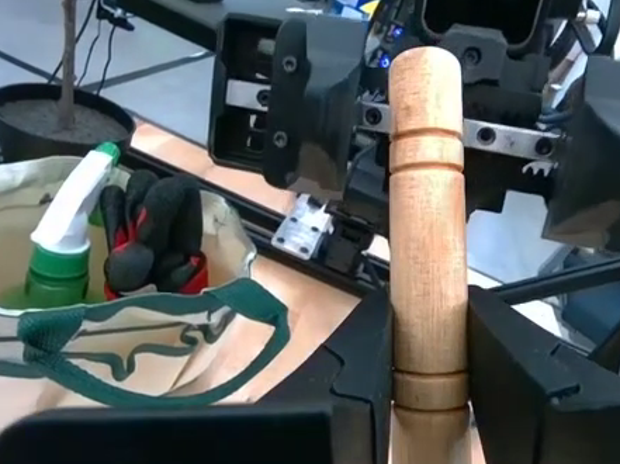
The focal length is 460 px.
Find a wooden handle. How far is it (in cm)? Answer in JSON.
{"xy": [426, 353], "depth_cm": 8.9}
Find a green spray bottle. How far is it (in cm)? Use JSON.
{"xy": [72, 213], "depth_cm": 26.9}
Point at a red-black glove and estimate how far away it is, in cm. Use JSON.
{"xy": [155, 234], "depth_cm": 28.5}
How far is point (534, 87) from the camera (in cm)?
16.8
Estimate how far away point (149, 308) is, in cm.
26.0
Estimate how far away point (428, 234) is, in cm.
9.4
